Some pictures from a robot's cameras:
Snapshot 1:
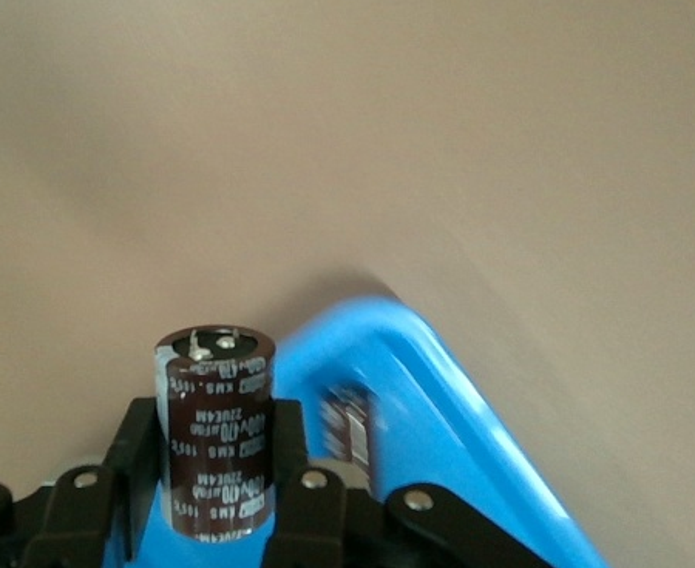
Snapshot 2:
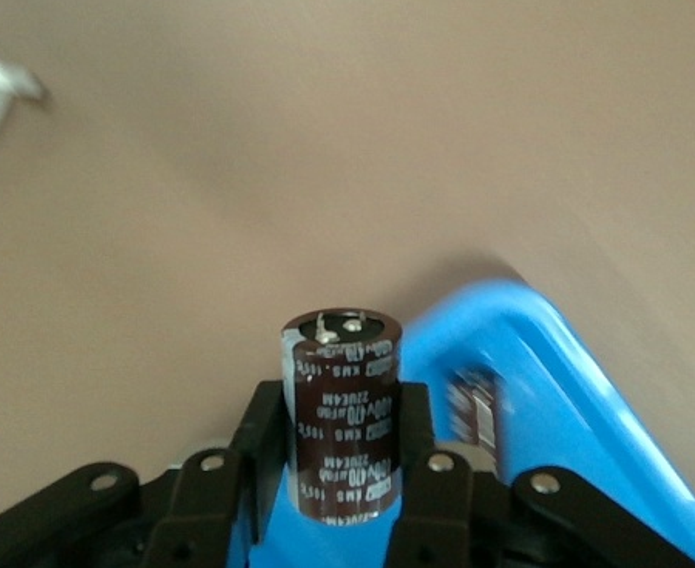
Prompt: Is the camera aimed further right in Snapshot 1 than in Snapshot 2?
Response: Yes

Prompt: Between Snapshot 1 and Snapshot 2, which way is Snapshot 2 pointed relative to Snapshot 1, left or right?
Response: Left

